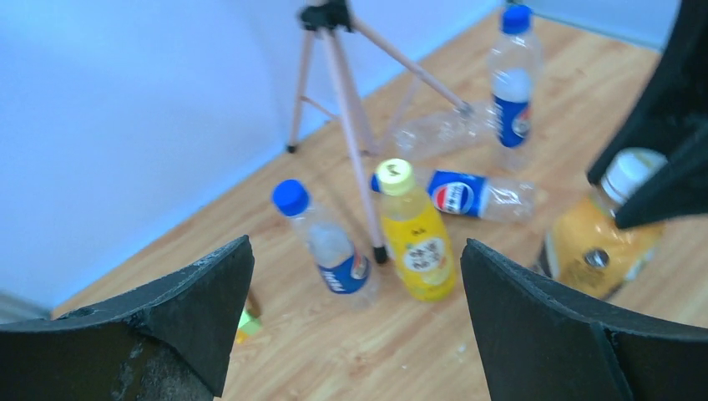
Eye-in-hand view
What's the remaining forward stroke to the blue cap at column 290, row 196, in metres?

0.123 m

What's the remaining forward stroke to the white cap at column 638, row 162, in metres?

0.058 m

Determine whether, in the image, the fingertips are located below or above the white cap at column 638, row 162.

Below

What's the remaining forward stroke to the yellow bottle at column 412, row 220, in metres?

0.120 m

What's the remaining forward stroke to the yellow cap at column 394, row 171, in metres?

0.139 m

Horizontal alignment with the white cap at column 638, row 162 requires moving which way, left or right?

Right

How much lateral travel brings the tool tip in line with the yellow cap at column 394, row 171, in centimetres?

Right 3.0 cm

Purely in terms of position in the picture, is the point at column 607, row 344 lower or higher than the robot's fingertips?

Lower

